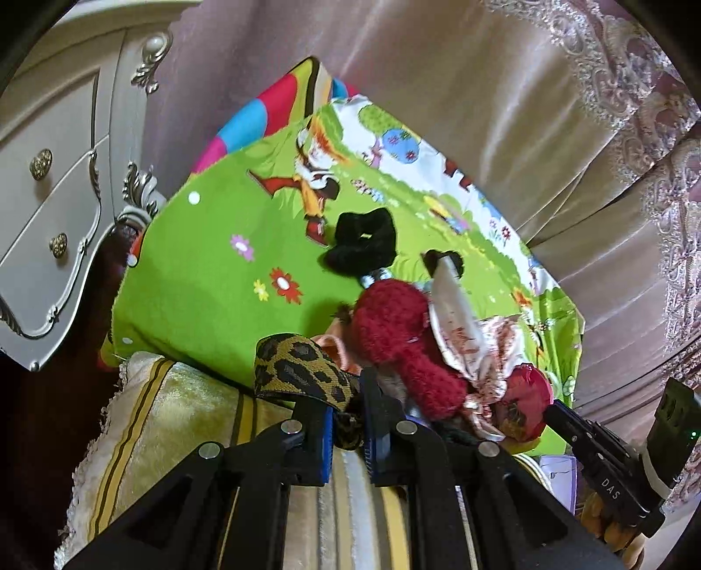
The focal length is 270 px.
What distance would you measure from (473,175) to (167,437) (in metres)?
0.76

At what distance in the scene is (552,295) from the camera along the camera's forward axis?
0.63 metres

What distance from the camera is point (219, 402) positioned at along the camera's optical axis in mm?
142

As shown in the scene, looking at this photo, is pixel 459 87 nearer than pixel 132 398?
No

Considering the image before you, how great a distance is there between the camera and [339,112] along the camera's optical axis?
1.533 feet

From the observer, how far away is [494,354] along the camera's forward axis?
7.65 inches

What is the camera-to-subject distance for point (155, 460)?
3.77 inches

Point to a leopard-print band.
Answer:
(298, 368)

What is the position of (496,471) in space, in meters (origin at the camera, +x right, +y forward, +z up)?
(0.039, 0.051, -0.043)

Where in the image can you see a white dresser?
[48,176]

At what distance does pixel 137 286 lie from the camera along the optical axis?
0.483 feet

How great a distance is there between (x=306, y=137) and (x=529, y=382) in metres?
0.40

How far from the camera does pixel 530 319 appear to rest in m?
0.56

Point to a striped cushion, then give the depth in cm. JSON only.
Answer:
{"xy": [175, 439], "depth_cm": 10.9}

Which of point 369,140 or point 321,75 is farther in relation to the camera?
point 369,140

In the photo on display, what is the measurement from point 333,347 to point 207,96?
54.9cm

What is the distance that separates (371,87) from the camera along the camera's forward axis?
46.5cm

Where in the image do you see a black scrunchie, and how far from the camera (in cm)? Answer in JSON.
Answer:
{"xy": [363, 239], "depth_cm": 26.1}

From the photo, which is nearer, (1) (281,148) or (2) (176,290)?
(2) (176,290)

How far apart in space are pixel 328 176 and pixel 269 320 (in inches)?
10.09

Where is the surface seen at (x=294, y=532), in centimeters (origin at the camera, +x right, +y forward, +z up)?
(-2.3, 8.8, -10.4)
